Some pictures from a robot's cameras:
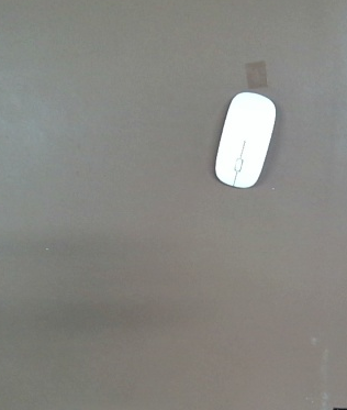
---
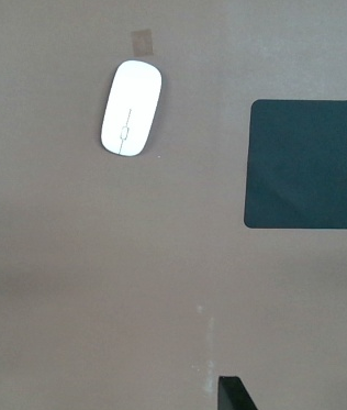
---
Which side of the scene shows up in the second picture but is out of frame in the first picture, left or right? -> right
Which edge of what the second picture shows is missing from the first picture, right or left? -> right
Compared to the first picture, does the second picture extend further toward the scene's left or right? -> right
